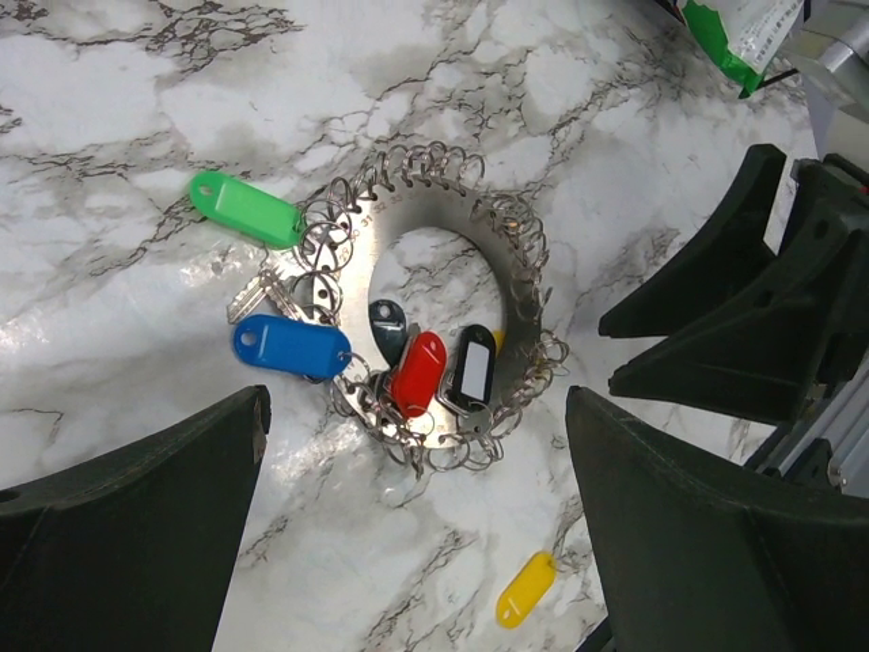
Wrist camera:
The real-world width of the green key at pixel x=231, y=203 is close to 1.9 cm.
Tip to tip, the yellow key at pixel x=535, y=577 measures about 4.8 cm.
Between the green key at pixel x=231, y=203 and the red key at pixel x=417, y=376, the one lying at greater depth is the red key.
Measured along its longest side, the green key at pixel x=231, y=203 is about 4.6 cm.
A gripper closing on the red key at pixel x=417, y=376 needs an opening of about 2.2 cm.
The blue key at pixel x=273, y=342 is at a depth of 22.0 cm.
